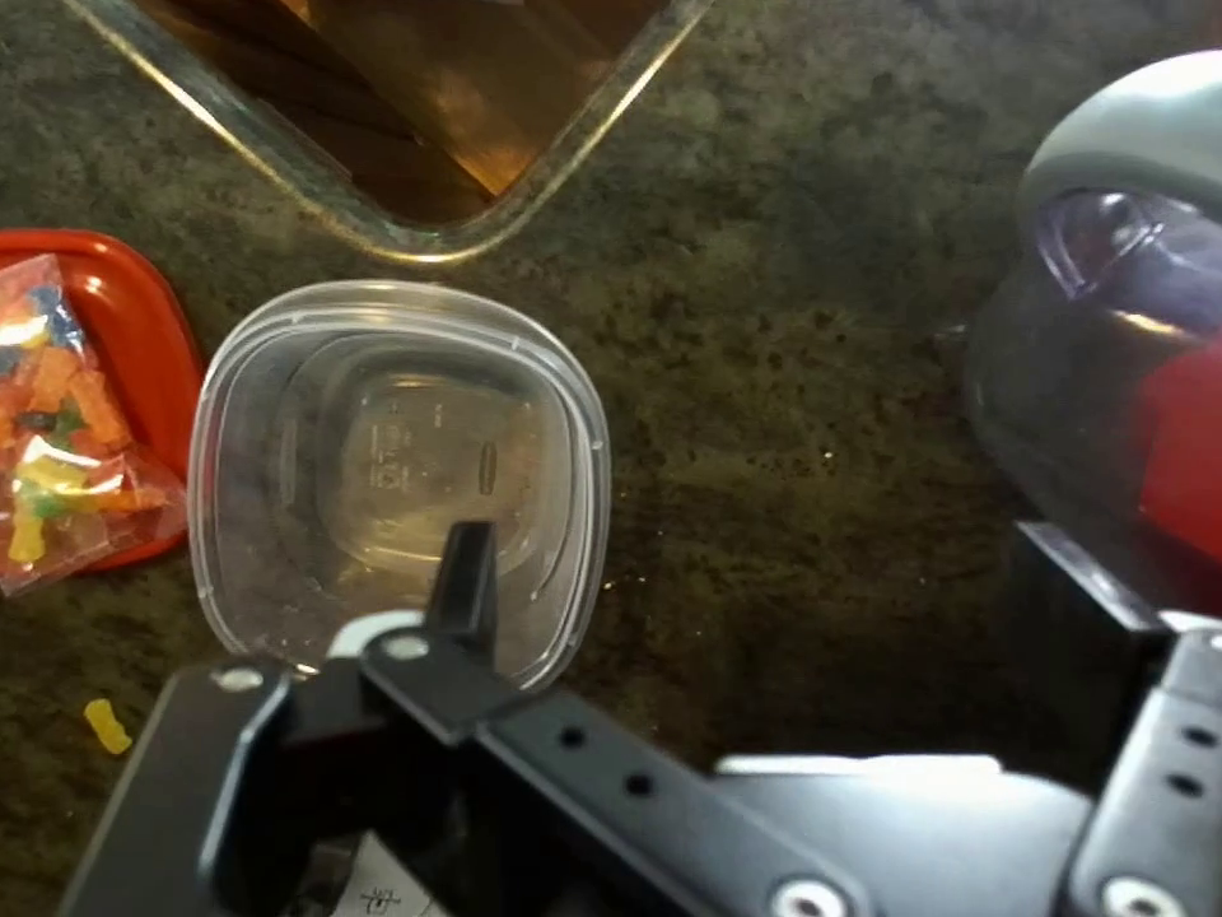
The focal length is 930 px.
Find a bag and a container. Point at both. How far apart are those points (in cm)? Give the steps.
Bag: at (21, 406), depth ~ 40.2 cm
Container: at (400, 459), depth ~ 43.0 cm
Difference in the image plane ~ 15.9 cm
Depth difference = 43.0 - 40.2 = 2.8 cm
Total distance = sqrt(difference in the image plane**2 + depth difference**2) = sqrt(15.9**2 + 2.8**2) = 16.1 cm
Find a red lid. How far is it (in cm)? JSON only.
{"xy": [127, 306], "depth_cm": 41.1}
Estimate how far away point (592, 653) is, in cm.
45.6
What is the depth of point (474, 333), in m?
0.33
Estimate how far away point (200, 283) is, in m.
0.42
